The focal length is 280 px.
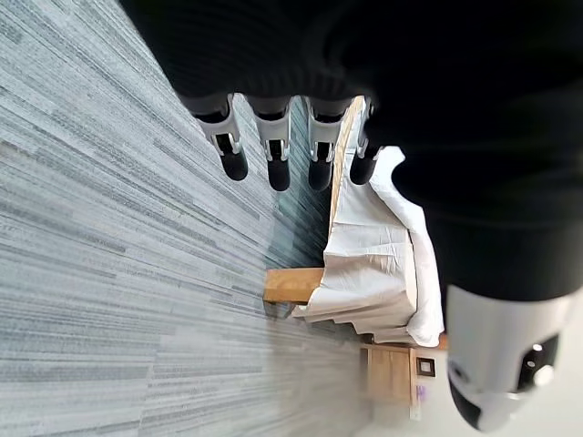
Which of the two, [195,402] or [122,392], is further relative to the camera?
[195,402]

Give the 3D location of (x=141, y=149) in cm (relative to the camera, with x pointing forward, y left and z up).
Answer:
(69.1, 37.7, 20.6)

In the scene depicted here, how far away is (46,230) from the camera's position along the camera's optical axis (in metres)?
0.52

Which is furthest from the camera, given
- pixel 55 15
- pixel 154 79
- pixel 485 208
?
pixel 154 79

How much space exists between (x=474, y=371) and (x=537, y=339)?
0.03 m

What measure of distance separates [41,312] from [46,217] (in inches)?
6.75

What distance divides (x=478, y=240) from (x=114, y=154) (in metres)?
0.74

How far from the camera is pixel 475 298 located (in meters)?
0.08

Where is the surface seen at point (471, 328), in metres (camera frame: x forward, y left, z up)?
(0.090, -0.055, -0.029)

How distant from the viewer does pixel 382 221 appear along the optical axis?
3.253 ft

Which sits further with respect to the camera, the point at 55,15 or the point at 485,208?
the point at 55,15

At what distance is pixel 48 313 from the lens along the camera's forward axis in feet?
1.69

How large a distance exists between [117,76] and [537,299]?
0.82 m

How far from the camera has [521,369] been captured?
0.09 m

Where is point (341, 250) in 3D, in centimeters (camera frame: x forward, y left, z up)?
(98.7, -15.0, -5.5)

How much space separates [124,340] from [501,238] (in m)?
0.74

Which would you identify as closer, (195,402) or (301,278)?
(195,402)

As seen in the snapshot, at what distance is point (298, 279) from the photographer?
3.362ft

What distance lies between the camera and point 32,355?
19.18 inches

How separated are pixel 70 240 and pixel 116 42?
17.91 inches

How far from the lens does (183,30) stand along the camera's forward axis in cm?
6.6

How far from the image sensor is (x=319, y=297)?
0.96 m

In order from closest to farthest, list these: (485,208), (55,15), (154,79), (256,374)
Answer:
(485,208) < (55,15) < (154,79) < (256,374)
